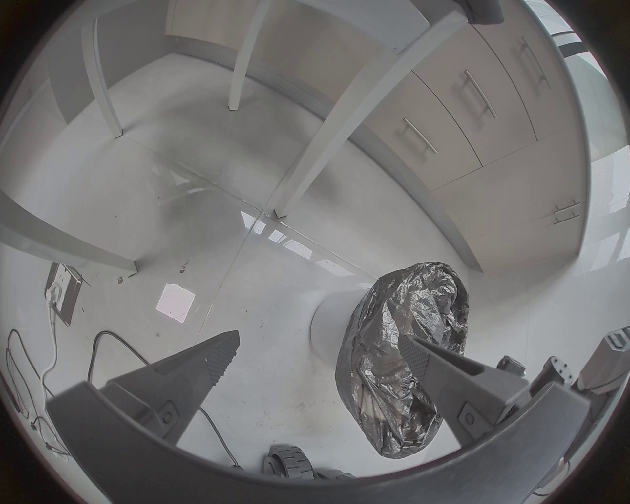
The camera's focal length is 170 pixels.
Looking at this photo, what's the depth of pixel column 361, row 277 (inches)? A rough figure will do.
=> 18
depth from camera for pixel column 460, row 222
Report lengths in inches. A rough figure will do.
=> 24
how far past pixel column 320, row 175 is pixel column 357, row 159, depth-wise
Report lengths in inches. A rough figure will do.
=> 4
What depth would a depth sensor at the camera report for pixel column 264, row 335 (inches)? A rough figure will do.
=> 12
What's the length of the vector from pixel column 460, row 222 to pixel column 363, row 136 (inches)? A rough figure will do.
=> 22
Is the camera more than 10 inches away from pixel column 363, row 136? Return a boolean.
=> true
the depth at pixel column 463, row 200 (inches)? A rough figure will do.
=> 20
